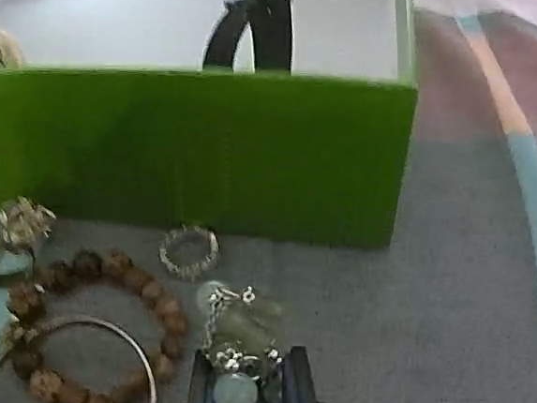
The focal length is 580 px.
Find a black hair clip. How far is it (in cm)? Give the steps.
Position in the image: (254, 24)
Endpoints: (227, 0), (293, 32)
Size in pixels = sqrt((293 - 227)^2 + (32 - 0)^2) = 73 px
Real size: about 2.7 cm
Distance = focal length * real size / size in pixels = 580 * 2.7 / 73 = 21.5 cm
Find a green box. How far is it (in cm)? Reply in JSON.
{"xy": [123, 137], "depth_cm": 18.8}
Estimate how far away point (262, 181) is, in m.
0.193
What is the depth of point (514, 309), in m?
0.189
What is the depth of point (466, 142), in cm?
24.7
